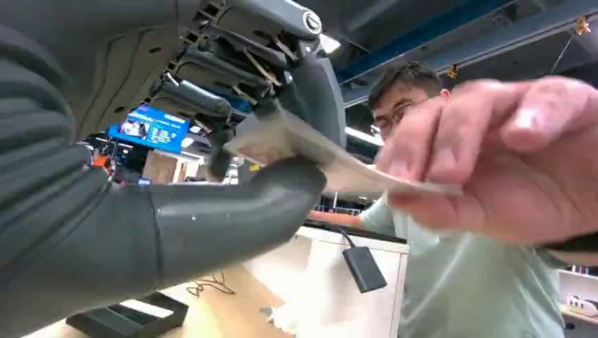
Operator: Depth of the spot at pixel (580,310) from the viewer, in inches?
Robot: 68 inches
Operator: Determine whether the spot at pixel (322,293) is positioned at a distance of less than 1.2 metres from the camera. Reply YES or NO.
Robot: YES
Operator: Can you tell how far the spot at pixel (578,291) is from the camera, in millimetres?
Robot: 1808 millimetres
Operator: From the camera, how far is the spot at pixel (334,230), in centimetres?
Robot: 53 centimetres
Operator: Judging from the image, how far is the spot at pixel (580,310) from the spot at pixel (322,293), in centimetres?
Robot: 207 centimetres
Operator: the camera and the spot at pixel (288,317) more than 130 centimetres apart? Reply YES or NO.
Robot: NO
